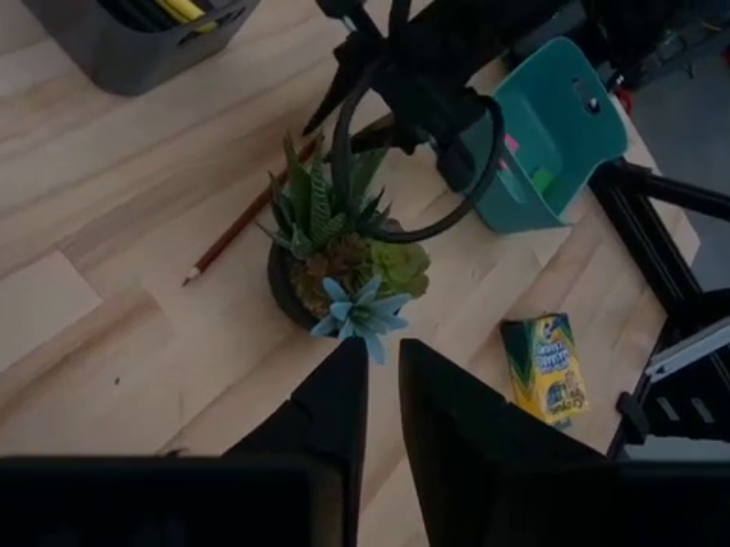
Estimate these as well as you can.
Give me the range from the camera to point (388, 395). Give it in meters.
0.401 m
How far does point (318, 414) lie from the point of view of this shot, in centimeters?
6.8 cm
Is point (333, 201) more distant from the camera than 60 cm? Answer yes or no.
no
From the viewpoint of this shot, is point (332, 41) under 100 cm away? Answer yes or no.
yes
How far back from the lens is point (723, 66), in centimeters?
350.4 cm
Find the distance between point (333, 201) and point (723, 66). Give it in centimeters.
430.0 cm
